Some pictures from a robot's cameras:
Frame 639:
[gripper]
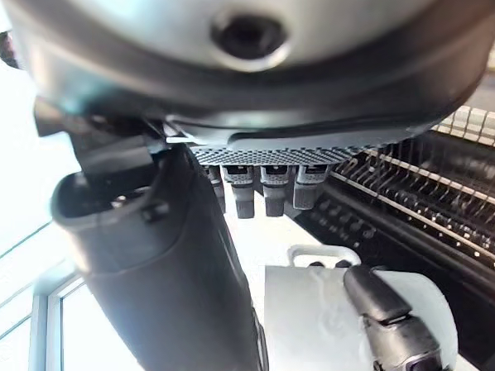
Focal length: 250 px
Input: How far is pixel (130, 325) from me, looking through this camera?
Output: Approx. 6.3 centimetres
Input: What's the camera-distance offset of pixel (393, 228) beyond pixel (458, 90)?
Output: Approx. 34.4 centimetres
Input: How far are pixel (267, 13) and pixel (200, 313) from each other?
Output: Approx. 7.0 centimetres
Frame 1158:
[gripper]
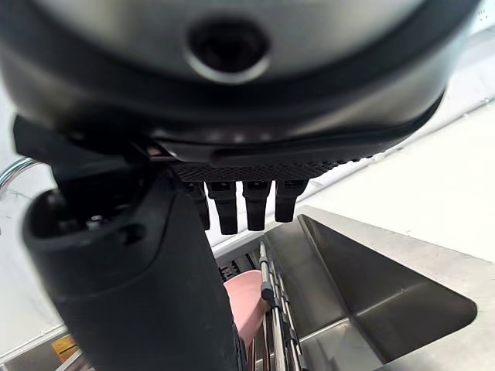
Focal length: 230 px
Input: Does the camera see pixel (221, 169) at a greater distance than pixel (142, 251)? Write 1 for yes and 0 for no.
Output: 1
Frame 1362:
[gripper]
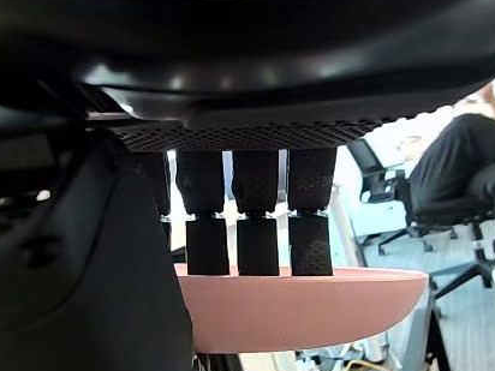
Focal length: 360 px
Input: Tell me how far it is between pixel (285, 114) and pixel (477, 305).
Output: Approx. 172.6 centimetres
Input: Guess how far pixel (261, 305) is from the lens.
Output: Approx. 10.7 centimetres
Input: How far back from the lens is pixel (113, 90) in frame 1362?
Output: Approx. 5.4 centimetres
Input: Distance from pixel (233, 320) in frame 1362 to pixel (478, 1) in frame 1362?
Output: Approx. 9.2 centimetres
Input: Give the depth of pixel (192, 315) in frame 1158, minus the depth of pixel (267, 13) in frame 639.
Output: 2.5 centimetres
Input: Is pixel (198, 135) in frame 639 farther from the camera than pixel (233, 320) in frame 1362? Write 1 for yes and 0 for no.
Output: 0
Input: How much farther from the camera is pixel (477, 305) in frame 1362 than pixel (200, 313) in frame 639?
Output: 139.3 centimetres
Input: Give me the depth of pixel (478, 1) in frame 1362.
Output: Approx. 4.7 centimetres
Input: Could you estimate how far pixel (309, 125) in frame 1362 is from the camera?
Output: Approx. 7.7 centimetres
